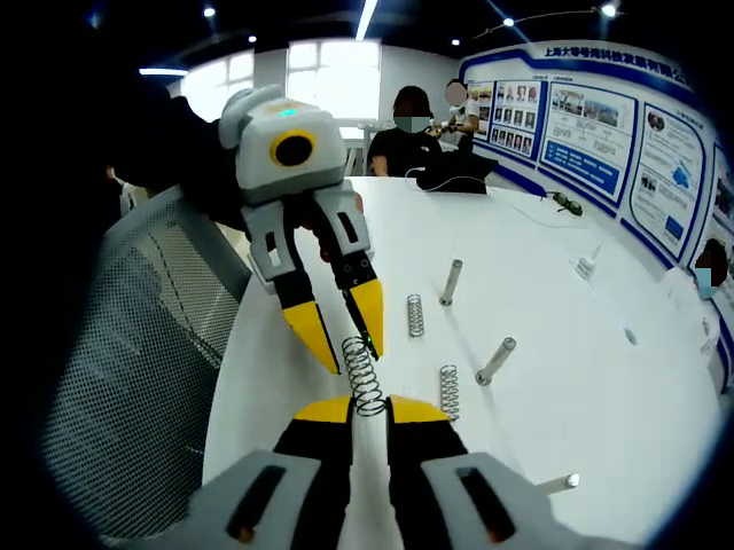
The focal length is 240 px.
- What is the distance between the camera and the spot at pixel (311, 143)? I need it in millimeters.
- 124 mm
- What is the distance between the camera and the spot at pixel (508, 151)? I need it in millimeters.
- 2534 mm
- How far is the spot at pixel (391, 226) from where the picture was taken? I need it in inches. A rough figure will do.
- 17 in
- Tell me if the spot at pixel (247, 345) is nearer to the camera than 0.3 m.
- yes
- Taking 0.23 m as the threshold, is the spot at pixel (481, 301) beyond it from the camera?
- yes
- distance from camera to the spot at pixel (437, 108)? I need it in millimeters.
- 3632 mm
